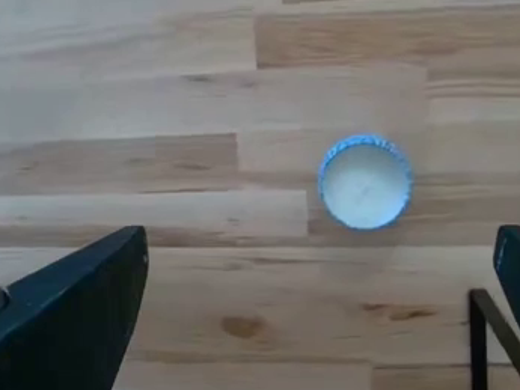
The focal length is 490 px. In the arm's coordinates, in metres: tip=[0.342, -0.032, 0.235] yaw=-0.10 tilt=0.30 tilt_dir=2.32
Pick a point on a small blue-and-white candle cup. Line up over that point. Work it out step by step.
Small blue-and-white candle cup: pixel (364, 179)
Spot straight below the gripper: (378, 130)
Error right in the image ≈ -0.007 m
Error up in the image ≈ -0.031 m
Image right, in the arm's axes = (cos(yaw), sin(yaw)) = (cos(-0.10), sin(-0.10)) = (0.995, -0.100)
Image up, in the arm's axes = (-sin(yaw), cos(yaw)) = (0.100, 0.995)
Move = error right × image right + error up × image up = -0.007 × (0.995, -0.100) + (-0.031) × (0.100, 0.995) = (-0.010, -0.030) m
Target = tip + move = (0.342, -0.032) + (-0.010, -0.030) = (0.332, -0.062) m
Length of the move = √((-0.010)² + (-0.030)²) = 0.032 m
Lined up to begin with (within 0.02 m)? 0.032 ≥ 0.02, so no
